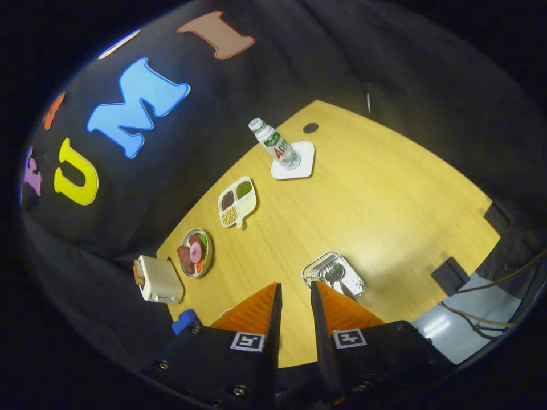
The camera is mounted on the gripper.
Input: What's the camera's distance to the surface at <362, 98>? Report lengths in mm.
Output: 710 millimetres
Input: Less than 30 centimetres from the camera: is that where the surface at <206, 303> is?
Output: no
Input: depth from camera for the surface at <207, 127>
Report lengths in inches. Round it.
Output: 24 inches
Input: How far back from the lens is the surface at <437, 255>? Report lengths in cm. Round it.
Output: 25 centimetres
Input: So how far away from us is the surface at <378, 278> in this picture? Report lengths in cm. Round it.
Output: 30 centimetres
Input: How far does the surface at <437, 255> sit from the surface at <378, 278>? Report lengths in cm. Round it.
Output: 14 centimetres
